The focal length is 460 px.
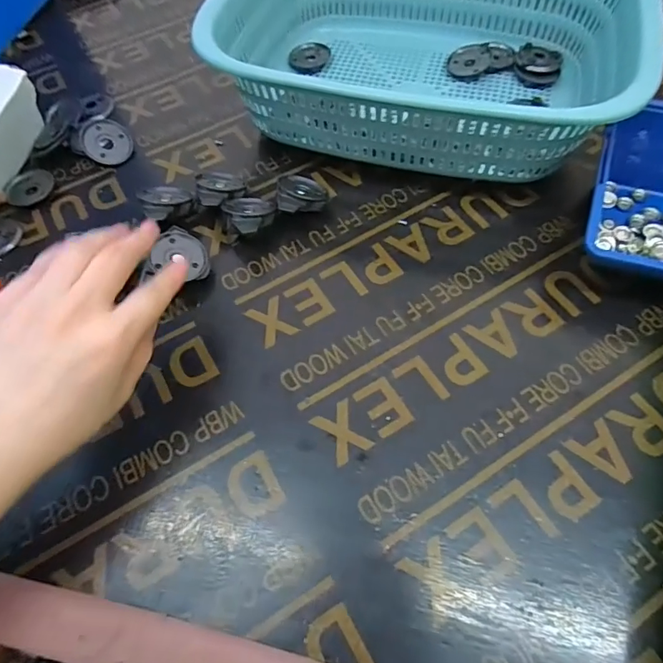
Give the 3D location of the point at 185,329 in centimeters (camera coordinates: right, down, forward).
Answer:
(-10.7, -0.2, 33.7)

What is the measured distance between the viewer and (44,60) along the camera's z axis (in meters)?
0.519

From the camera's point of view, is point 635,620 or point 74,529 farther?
point 74,529

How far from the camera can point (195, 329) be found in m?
0.339

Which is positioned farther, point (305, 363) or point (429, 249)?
point (429, 249)

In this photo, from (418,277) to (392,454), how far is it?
13.8 centimetres

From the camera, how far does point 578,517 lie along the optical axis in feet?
0.870

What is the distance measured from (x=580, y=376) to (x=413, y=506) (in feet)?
0.467

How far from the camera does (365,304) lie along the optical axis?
34.4cm

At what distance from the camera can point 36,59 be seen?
20.48 inches

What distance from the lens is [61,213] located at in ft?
1.318

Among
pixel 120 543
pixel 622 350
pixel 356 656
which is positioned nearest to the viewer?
pixel 356 656

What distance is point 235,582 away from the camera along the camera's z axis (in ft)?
0.845

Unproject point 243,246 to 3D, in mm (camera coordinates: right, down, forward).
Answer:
(-73, -70, 381)

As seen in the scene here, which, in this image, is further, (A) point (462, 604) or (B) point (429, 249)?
(B) point (429, 249)

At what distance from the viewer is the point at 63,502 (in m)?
0.283

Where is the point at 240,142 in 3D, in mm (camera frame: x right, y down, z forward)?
(-87, -182, 443)

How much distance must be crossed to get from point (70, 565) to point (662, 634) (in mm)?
322

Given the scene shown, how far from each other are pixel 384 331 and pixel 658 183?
0.293m

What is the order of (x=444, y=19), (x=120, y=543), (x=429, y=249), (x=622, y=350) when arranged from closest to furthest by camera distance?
1. (x=120, y=543)
2. (x=622, y=350)
3. (x=429, y=249)
4. (x=444, y=19)

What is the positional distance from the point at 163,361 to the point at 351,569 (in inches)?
7.25

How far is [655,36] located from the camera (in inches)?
12.94

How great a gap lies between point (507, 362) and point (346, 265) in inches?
5.49
